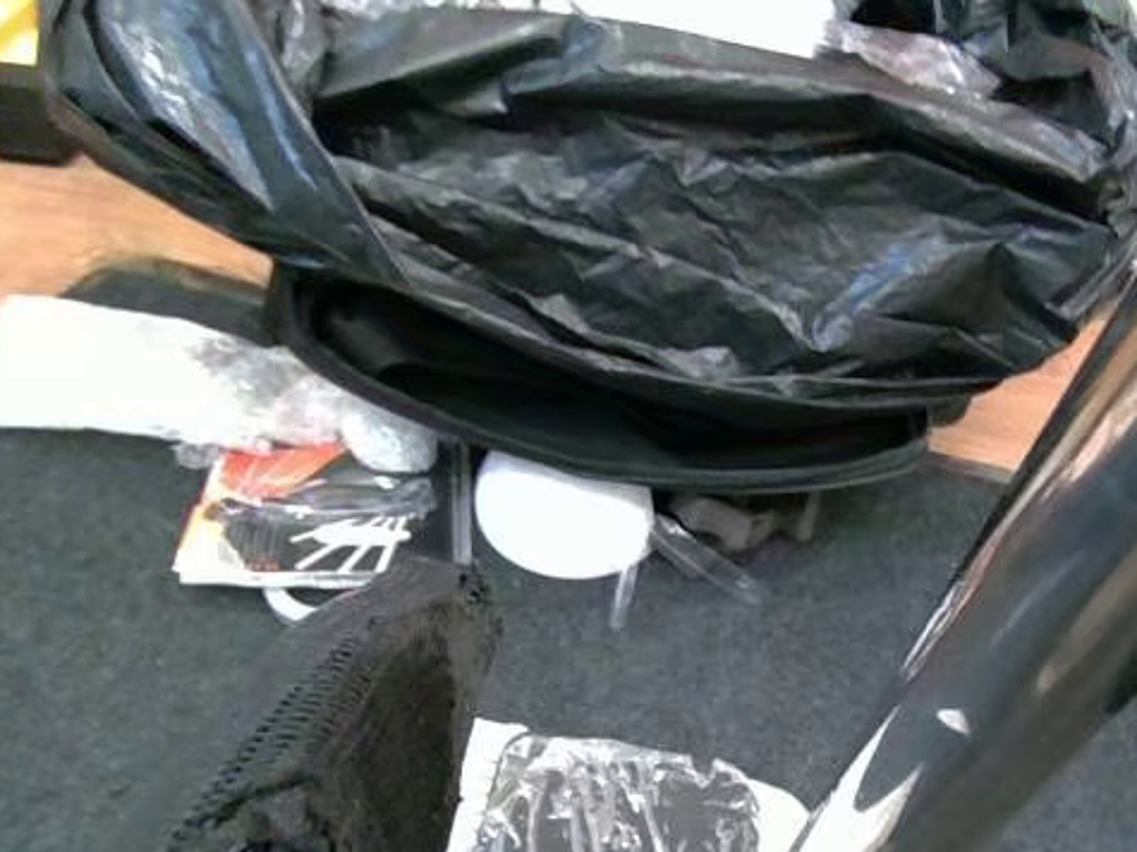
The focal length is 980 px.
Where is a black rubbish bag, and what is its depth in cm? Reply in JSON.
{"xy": [625, 250], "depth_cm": 40.9}
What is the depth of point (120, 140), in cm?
37.5
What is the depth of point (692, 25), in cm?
48.3
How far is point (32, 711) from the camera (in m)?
0.395
